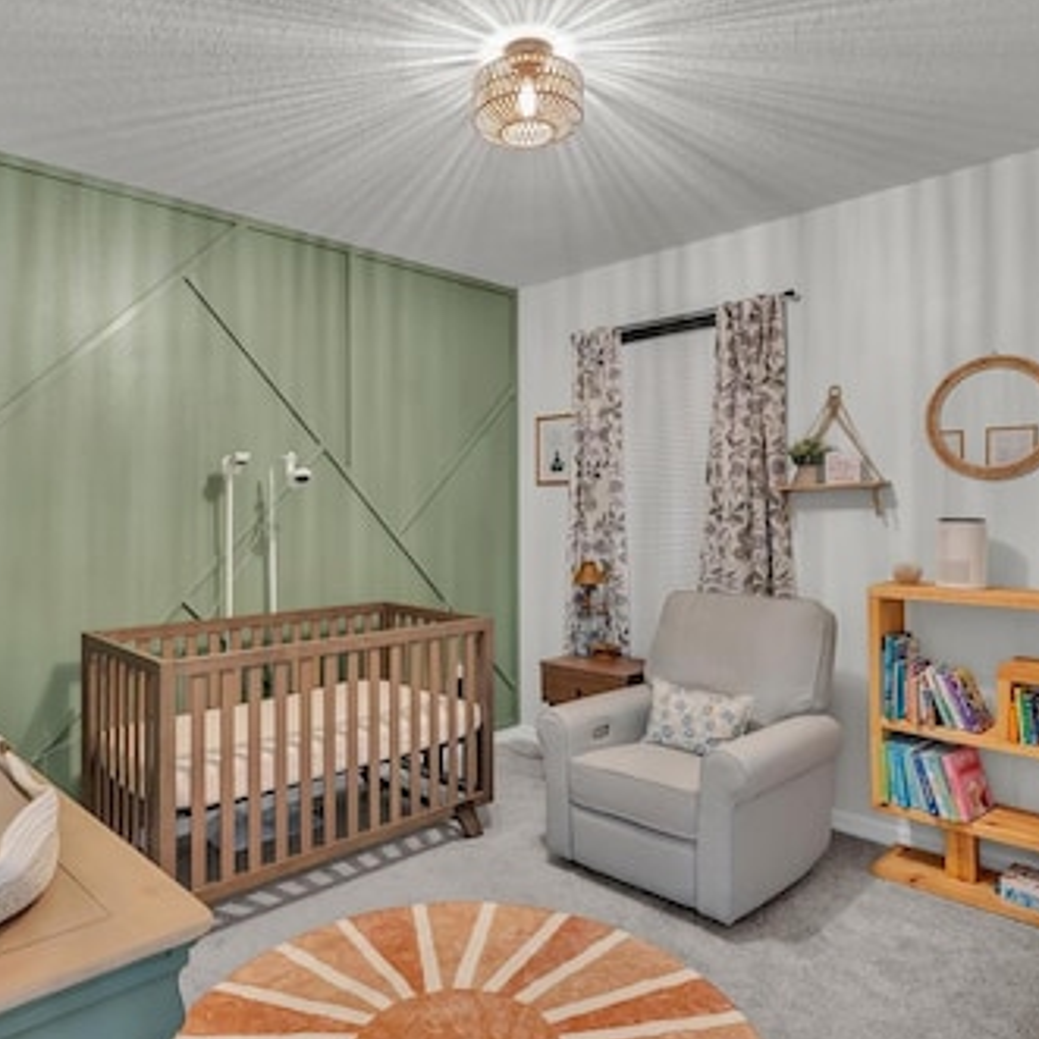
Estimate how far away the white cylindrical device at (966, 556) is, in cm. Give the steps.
Edges: (962, 516), (962, 587)
Real span ≈ 25.0 cm
Span in pixels = 587 - 516 = 71 px
Focal length ≈ 850 px
Distance = focal length * real span / span in pixels = 850 * 25.0 / 71 = 299.3 cm
